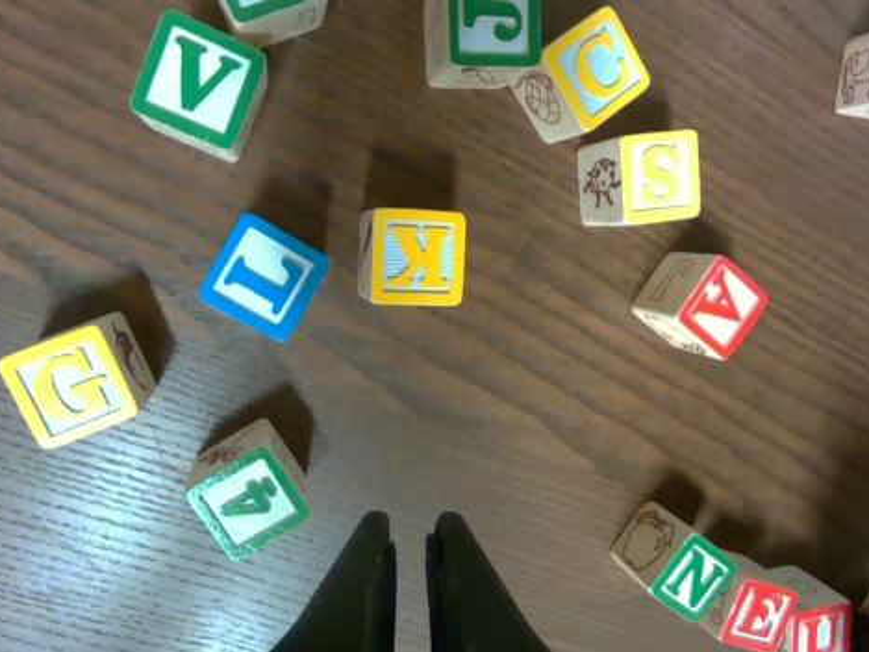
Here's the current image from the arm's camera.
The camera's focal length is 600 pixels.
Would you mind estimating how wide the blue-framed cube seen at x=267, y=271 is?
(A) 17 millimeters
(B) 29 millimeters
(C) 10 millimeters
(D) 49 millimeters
B

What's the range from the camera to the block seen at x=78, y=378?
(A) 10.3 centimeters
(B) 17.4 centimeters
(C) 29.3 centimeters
B

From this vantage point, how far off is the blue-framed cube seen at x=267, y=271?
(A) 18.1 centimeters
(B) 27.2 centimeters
A

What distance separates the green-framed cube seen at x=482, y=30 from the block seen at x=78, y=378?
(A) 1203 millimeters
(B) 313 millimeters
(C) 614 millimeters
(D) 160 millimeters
D

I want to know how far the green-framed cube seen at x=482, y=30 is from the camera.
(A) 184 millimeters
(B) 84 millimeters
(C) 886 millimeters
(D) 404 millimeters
A

